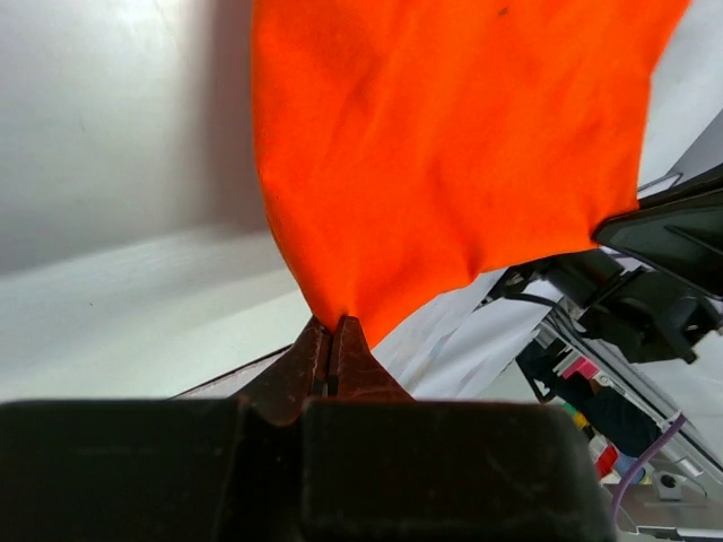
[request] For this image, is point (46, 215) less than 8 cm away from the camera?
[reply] No.
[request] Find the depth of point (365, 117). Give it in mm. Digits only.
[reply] 154
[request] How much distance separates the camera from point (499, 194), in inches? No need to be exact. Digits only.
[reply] 8
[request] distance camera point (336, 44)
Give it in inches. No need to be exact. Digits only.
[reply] 5
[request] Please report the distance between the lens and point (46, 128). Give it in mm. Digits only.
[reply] 104
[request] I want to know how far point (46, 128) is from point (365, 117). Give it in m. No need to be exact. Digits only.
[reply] 0.09
